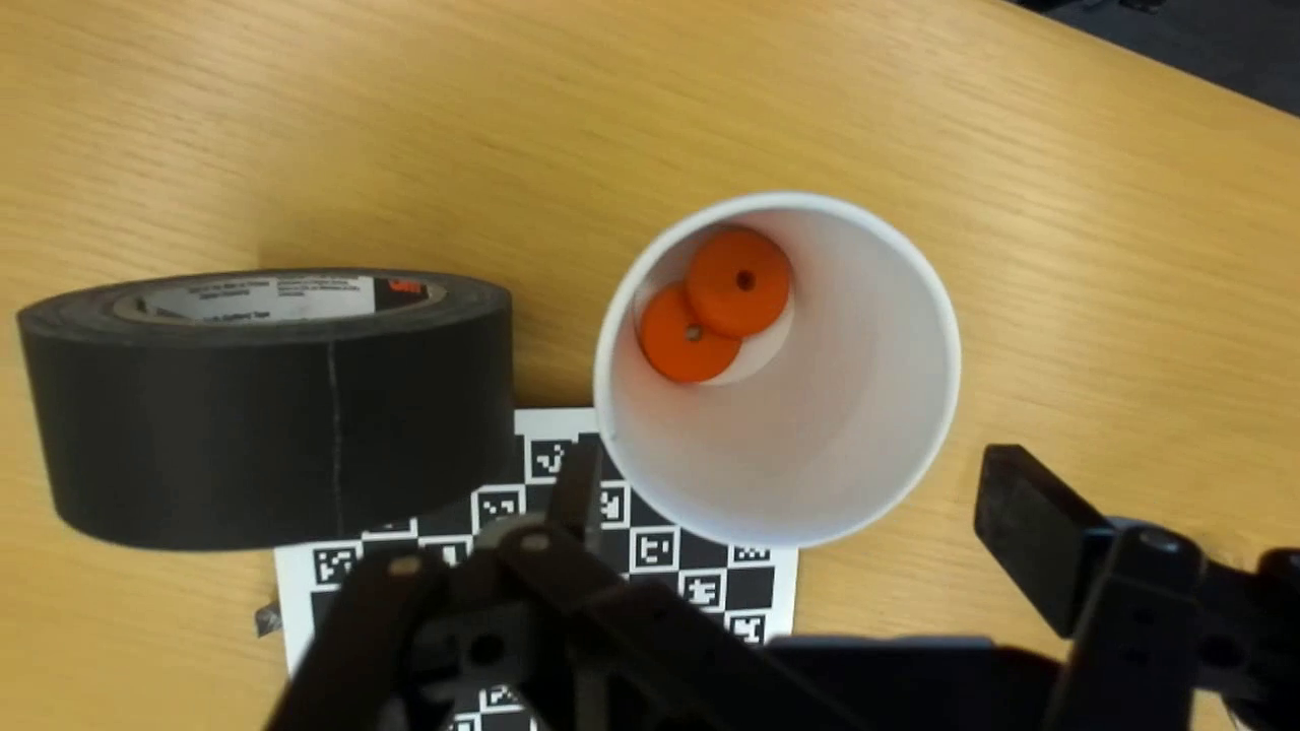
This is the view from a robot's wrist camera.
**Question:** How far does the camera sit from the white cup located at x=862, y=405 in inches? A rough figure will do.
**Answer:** 8 inches

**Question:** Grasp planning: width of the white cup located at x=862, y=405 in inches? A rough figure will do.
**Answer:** 3 inches

